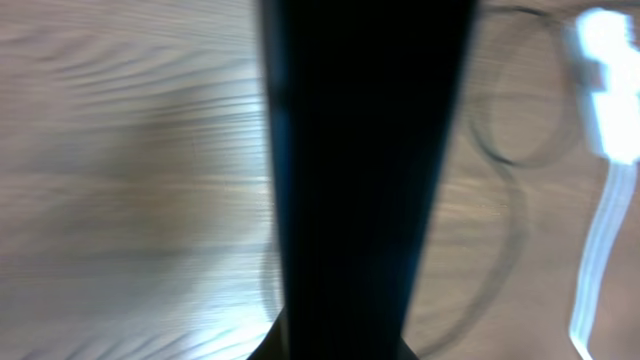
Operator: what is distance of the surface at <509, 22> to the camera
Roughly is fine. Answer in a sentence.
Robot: Measured from the camera, the surface at <509, 22> is 41 cm away.
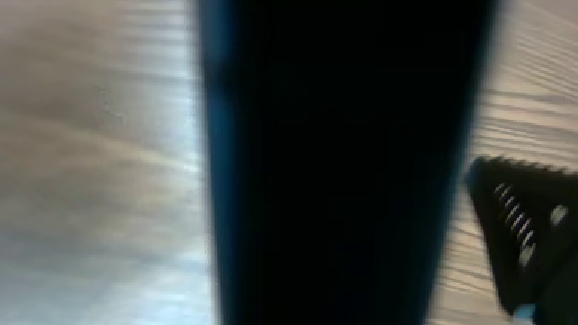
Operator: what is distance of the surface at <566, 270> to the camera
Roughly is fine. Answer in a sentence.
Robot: Measured from the camera, the surface at <566, 270> is 17 cm away.
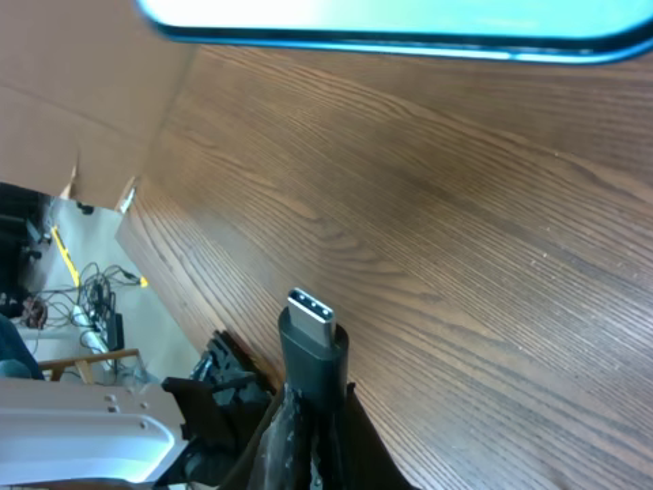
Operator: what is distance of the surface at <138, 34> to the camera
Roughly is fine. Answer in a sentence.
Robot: Measured from the camera, the surface at <138, 34> is 73 cm away.
